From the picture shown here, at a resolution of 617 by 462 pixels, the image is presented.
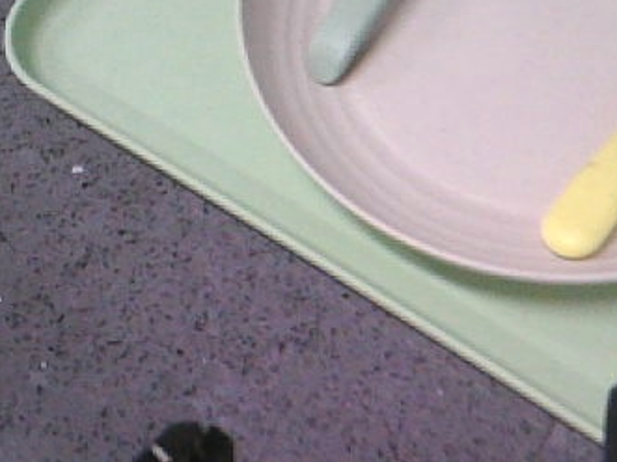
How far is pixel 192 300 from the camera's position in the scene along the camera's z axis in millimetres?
320

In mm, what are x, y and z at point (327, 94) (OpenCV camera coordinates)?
(7, -51, 341)

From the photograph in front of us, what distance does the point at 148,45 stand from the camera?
366 millimetres

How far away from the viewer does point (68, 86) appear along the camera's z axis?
35.8 cm

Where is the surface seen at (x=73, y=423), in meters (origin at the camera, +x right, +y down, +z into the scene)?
(-0.075, 0.062, 0.305)

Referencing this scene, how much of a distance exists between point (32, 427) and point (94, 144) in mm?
106

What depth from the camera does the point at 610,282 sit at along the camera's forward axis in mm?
284

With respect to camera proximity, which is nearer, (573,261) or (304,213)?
(573,261)

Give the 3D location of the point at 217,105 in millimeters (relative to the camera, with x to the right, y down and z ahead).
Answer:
(-34, -47, 351)

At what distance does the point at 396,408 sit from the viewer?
0.297m

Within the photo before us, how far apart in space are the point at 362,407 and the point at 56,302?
0.111m

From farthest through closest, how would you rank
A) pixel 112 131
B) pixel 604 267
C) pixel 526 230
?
pixel 112 131, pixel 526 230, pixel 604 267

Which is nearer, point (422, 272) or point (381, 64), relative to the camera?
point (422, 272)

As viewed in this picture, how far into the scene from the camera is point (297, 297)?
0.317 m

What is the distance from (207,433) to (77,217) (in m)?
0.241

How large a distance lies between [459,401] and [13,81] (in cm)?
20.9

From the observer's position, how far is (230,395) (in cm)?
30.4

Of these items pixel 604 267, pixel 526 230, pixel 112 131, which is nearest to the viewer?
pixel 604 267

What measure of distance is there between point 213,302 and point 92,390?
1.88 inches

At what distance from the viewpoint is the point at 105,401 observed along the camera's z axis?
12.08 inches

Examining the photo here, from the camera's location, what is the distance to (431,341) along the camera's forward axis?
1.003 feet

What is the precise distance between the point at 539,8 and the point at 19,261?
0.216m

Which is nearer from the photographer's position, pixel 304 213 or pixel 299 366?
pixel 299 366
